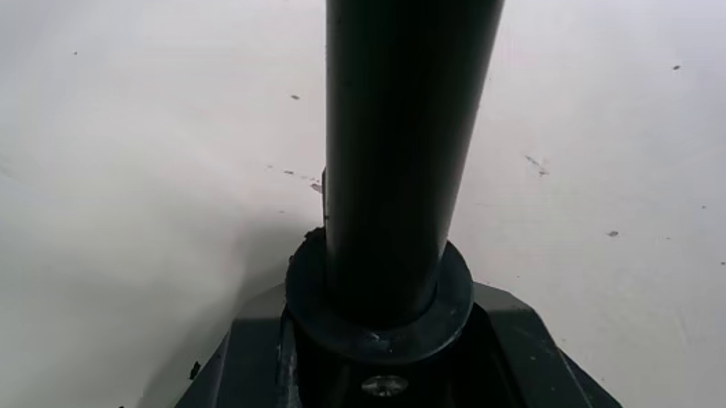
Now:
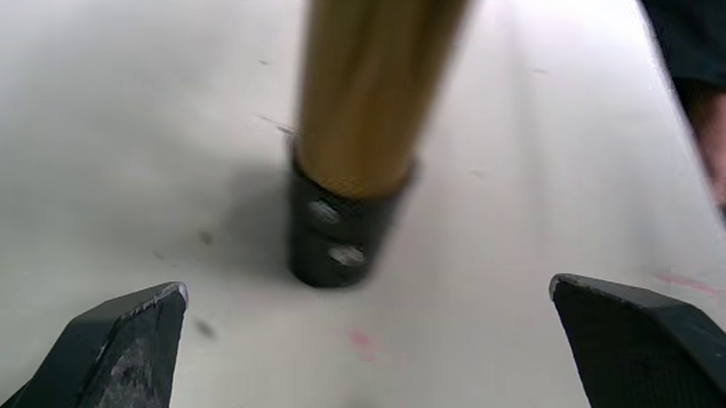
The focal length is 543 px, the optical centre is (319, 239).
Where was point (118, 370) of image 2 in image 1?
on the gripper
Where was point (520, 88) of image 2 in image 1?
[643, 54]
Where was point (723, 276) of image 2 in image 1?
out of view
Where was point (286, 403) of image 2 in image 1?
out of view
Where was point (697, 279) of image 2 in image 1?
out of view
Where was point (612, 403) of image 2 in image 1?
on the gripper
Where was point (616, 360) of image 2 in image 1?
on the gripper
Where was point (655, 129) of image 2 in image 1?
out of view
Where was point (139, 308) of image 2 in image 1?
on the gripper
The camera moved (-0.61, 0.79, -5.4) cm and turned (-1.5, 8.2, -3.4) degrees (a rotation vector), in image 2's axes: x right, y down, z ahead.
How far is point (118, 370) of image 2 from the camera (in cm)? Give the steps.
Match in image 1: it moves with the camera, so can't triangulate
Depth by eye ≈ 7.0 cm
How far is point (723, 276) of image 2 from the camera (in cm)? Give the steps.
Match in image 1: out of view, so can't triangulate
Depth by eye ≈ 18.3 cm
